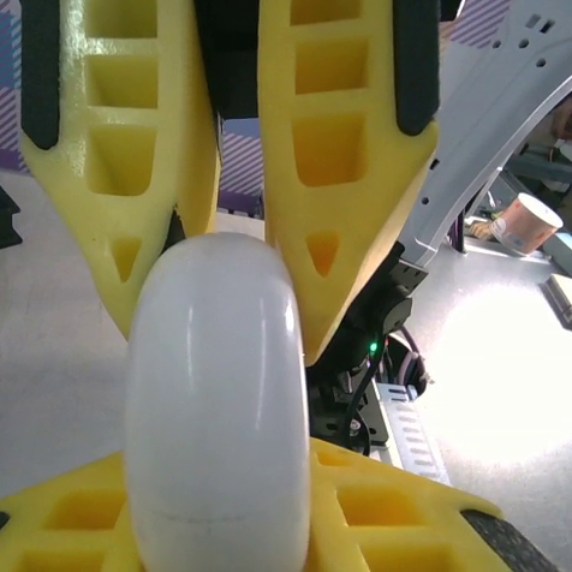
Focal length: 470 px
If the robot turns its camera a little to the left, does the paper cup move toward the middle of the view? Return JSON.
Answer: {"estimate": "no"}
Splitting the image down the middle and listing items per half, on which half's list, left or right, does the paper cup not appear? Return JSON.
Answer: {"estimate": "left"}
